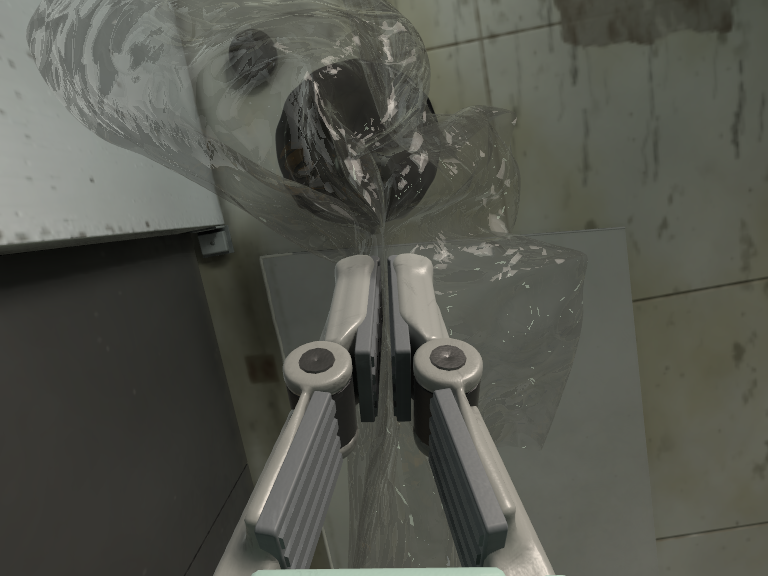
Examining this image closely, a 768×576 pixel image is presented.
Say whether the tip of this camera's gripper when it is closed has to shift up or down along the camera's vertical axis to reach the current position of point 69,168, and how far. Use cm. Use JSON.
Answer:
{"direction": "up", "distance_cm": 14.7}

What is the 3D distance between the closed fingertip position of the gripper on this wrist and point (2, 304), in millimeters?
528

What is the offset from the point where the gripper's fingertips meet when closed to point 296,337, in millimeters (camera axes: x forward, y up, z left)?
(925, -104, 198)

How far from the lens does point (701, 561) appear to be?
3.763 feet

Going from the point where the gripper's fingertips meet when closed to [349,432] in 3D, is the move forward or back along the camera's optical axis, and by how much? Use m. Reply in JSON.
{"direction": "back", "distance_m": 0.028}

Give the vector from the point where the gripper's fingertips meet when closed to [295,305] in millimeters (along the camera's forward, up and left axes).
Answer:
(913, -31, 198)

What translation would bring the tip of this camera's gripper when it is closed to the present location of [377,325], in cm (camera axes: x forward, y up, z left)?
(-1.1, -0.2, 0.2)

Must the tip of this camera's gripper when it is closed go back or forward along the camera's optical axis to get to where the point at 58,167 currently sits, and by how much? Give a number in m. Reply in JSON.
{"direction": "forward", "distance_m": 0.391}

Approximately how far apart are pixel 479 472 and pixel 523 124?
1.015 metres

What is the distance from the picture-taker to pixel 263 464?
1117 millimetres

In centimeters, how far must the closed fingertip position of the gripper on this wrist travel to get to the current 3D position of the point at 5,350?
52.1

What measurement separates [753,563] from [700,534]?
6.21 inches

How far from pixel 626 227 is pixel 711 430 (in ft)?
1.721

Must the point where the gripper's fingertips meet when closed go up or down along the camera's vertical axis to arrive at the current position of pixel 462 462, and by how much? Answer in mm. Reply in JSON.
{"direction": "down", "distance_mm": 22}

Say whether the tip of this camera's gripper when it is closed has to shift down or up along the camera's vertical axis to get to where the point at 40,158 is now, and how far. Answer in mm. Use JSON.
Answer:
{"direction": "up", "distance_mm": 146}

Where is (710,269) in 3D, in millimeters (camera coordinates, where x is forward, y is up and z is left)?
(1027, 41, -715)

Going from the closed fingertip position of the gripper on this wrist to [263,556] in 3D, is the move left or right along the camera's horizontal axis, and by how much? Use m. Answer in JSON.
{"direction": "left", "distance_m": 0.019}

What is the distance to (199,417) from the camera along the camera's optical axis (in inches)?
34.01

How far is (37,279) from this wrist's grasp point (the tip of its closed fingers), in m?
0.567

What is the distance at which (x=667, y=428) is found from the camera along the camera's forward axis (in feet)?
3.577
